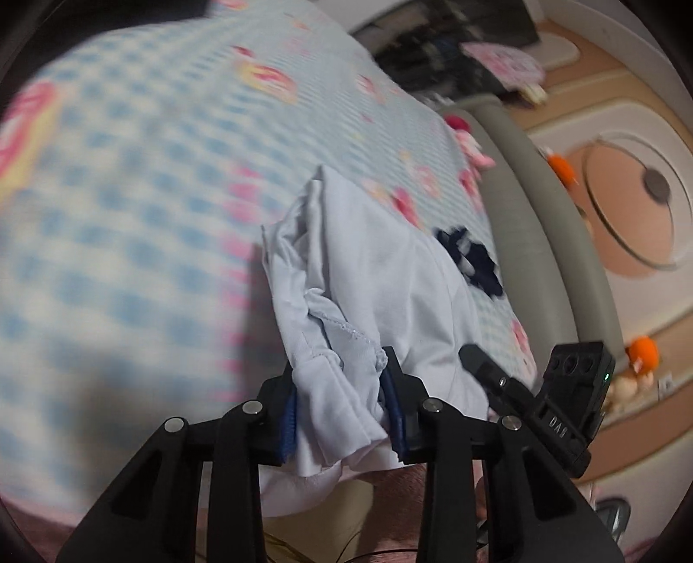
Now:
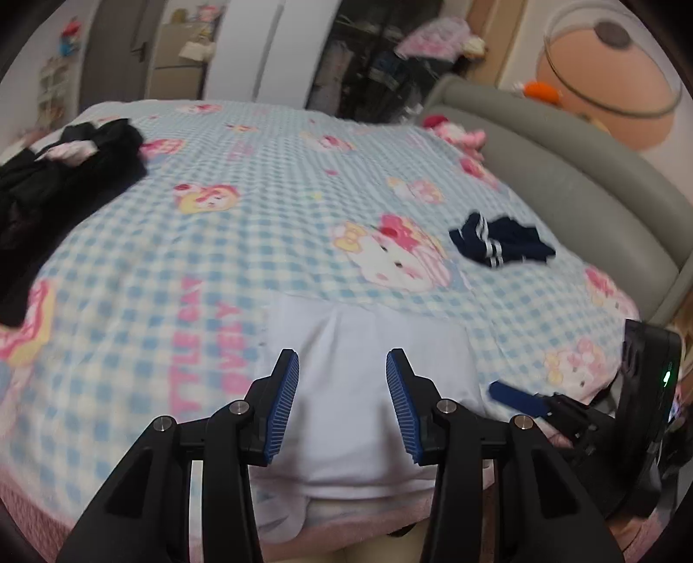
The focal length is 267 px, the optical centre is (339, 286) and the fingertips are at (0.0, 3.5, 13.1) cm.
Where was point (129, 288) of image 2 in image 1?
[171, 140]
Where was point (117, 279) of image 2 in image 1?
[156, 125]
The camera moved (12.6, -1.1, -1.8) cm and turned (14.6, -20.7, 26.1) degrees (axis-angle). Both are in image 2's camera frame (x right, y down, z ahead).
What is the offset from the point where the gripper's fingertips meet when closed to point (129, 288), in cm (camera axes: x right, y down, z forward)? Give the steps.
In image 1: (171, 140)
Lens distortion: too large to triangulate
Depth ≈ 20.1 cm
Right of the camera ≈ -20.4 cm
Down from the camera ≈ 0.2 cm
From the fingertips = (right, down, depth) - fingertips = (-20.4, 0.2, 20.1) - (0.0, 3.5, 13.1) = (-20.4, -3.3, 7.0) cm
Would the fingertips close on that exact spot? no
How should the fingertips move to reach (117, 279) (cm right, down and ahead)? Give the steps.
In image 1: (156, 125)
Lens distortion: too large to triangulate
Depth ≈ 19.7 cm
Right of the camera ≈ -22.0 cm
Down from the camera ≈ -0.6 cm
From the fingertips = (right, down, depth) - fingertips = (-22.0, -0.6, 19.7) - (0.0, 3.5, 13.1) = (-22.0, -4.1, 6.6) cm
Would the fingertips close on that exact spot? no
